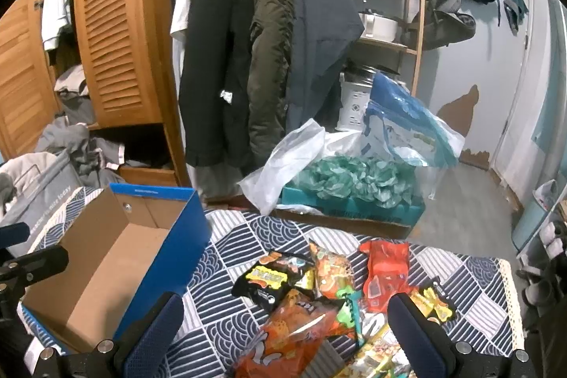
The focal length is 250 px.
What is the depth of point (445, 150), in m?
0.36
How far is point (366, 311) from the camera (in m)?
0.31
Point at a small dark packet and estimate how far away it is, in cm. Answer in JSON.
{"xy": [277, 273], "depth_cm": 33.8}
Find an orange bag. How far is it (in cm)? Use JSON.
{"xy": [288, 340], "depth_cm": 23.2}
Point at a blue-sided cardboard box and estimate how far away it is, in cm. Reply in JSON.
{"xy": [136, 244], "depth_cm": 42.7}
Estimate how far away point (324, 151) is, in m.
0.57
